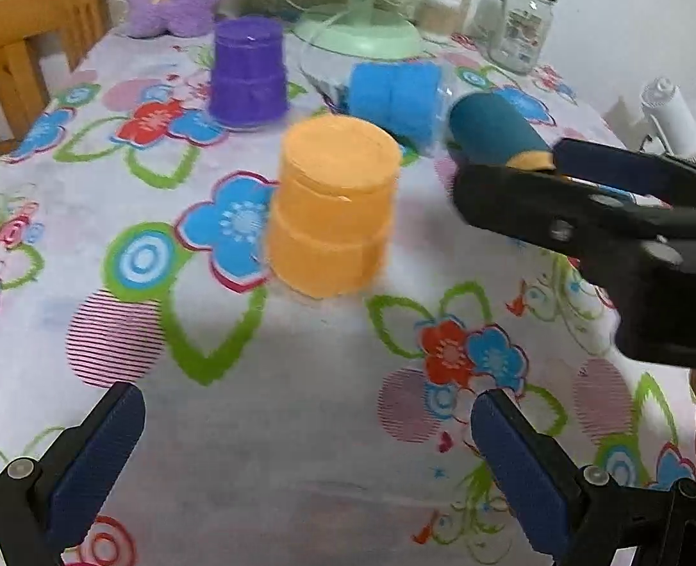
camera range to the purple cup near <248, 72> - 249 millimeters
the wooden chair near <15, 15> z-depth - 310 millimeters
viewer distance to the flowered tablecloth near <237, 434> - 165 millimeters
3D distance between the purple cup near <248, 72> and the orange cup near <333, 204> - 163 millimeters
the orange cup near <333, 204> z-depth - 158 millimeters
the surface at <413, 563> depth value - 143 millimeters
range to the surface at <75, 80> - 315 millimeters
